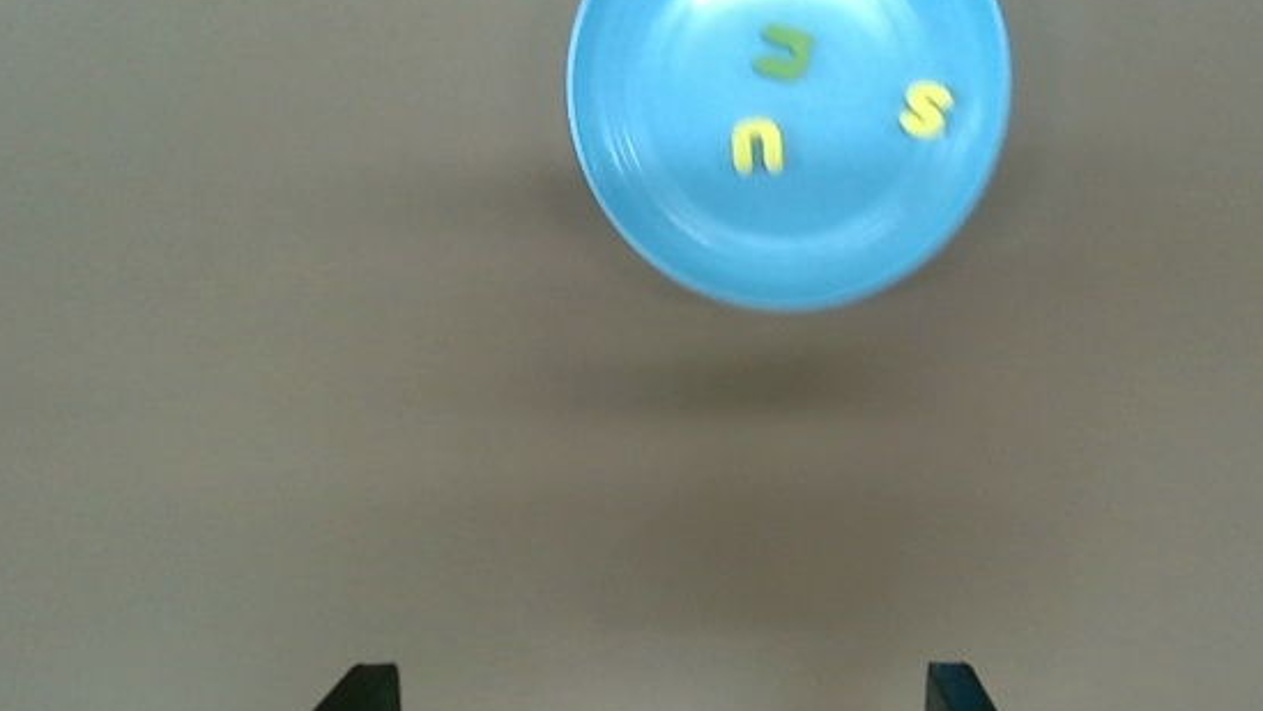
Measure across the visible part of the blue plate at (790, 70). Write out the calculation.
Real size ≈ 19.5 cm
Edges: (569, 82), (1008, 82)
Size in the image = 1008 − 569 = 439 px
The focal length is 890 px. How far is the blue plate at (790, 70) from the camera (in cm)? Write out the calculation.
Depth = focal length × real size ÷ size in the image = 890 × 19.5 ÷ 439 = 39.5 cm
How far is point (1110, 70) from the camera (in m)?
0.41
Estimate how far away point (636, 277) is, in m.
0.45
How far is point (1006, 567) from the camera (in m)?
0.51
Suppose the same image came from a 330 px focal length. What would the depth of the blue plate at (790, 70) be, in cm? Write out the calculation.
Depth = focal length × real size ÷ size in the image = 330 × 19.5 ÷ 439 = 14.7 cm
